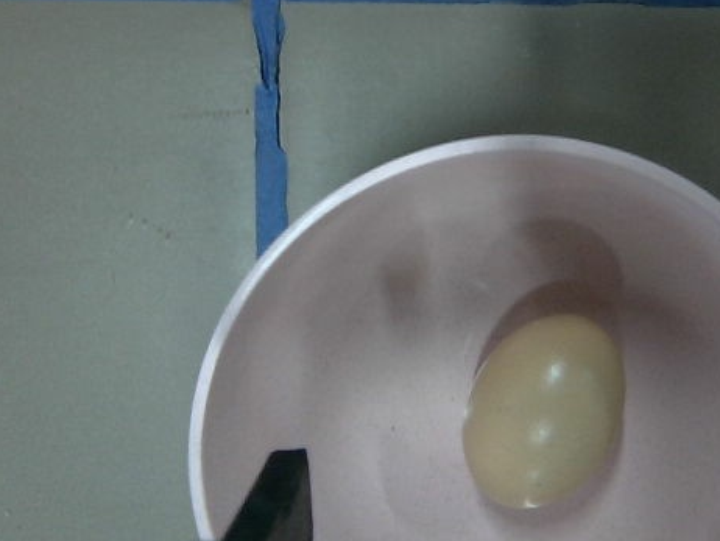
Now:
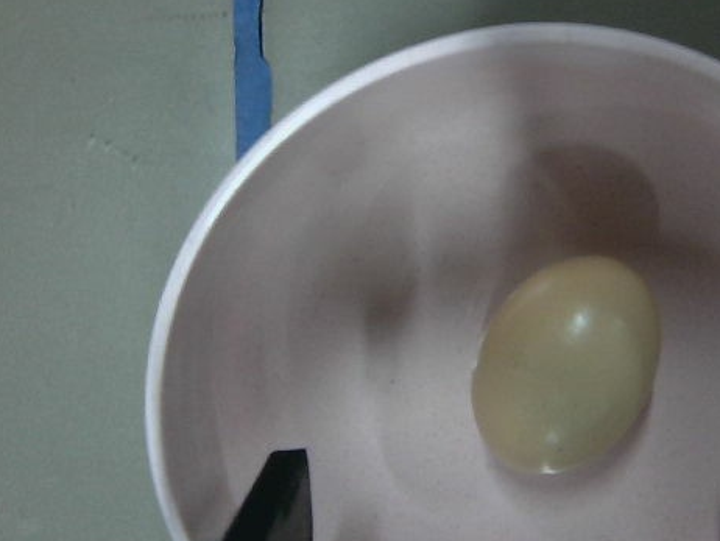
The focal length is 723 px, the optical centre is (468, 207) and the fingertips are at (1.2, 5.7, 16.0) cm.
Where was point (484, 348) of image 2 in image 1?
[473, 397]
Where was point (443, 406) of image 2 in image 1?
[438, 450]
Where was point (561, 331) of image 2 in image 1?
[538, 381]
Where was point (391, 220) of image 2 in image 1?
[393, 286]
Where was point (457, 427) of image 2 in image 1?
[451, 470]
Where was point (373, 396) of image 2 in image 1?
[376, 442]
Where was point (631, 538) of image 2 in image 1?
out of view
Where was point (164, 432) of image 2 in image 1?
[204, 472]
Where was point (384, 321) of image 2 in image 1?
[386, 375]
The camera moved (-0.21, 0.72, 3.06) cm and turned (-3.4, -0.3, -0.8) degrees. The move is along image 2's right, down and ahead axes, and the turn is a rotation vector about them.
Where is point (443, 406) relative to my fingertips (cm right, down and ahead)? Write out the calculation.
Match in image 1: (438, 450)
Lens distortion: small
Without the rotation = (438, 450) rotated by (3.4, 0.3, 0.8) degrees = (439, 403)
Parallax in x = 439 - 443 = -4 px, too small to triangulate
Estimated depth ≈ 20.5 cm
Right of the camera = (x - centre x) · depth / focal length = (443 - 468) · 20.5 / 723 = -0.7 cm
Down from the camera = (y - centre y) · depth / focal length = (406 - 207) · 20.5 / 723 = 5.6 cm
From the fingertips = (right, down, depth) - fingertips = (-0.7, 5.6, 20.5) - (1.2, 5.7, 16.0) = (-1.9, -0.1, 4.5) cm
Between the fingers? no
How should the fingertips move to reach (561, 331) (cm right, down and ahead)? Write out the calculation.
Match in image 1: (538, 381)
Lens distortion: small
Without the rotation = (538, 381) rotated by (3.4, 0.3, 0.8) degrees = (539, 337)
Parallax in x = 539 - 561 = -22 px
Pixels from centre = 539 - 468 = 71 px
Depth = (focal length · move right - pixels from centre · move ahead) / parallax = (723 · (-0.21) - 71 · 3.06) / (-22) = (-151.83 - 217.26) / (-22) = -369.09 / (-22) = 16.8 cm
Right of the camera = (x - centre x) · depth / focal length = (561 - 468) · 16.8 / 723 = 2.2 cm
Down from the camera = (y - centre y) · depth / focal length = (331 - 207) · 16.8 / 723 = 2.9 cm
From the fingertips = (right, down, depth) - fingertips = (2.2, 2.9, 16.8) - (1.2, 5.7, 16.0) = (1.0, -2.8, 0.8) cm
Between the fingers? no
